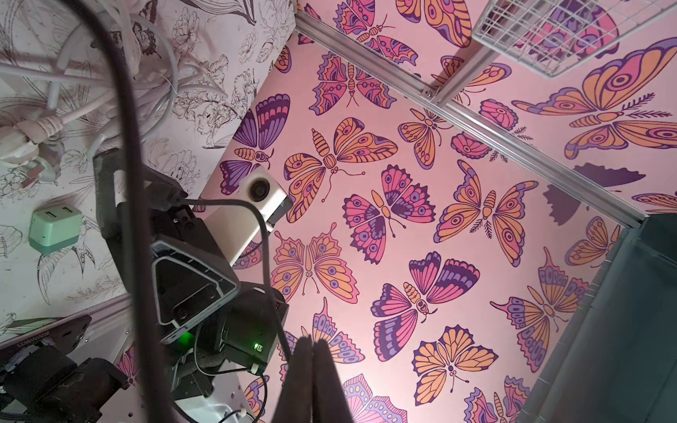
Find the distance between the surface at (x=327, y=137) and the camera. Approximately 68.8 centimetres.
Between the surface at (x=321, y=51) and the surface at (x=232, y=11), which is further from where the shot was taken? The surface at (x=321, y=51).
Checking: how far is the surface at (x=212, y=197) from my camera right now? Approximately 67.7 centimetres.
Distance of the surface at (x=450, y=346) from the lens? Approximately 70.2 centimetres.
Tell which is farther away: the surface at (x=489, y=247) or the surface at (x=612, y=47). The surface at (x=489, y=247).
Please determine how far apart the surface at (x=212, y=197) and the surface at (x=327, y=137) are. Approximately 33.5 centimetres.
